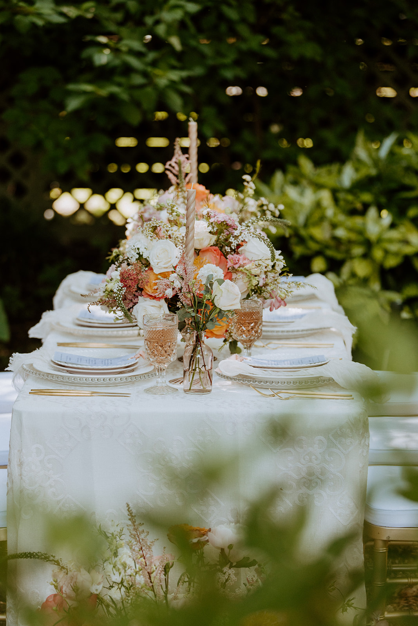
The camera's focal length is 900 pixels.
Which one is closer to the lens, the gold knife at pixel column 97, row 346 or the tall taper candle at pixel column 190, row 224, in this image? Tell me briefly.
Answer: The tall taper candle is nearer.
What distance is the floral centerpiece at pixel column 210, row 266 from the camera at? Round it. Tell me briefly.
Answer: 7ft, roughly.
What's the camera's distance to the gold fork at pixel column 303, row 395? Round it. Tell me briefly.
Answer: I'd estimate 7ft.
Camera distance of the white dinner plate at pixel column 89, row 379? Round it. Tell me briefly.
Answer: It's roughly 7ft from the lens.
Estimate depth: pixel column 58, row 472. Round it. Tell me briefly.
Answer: It's 7ft away.
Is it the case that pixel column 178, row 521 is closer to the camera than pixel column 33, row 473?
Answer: yes
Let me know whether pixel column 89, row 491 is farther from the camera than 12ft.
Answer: no
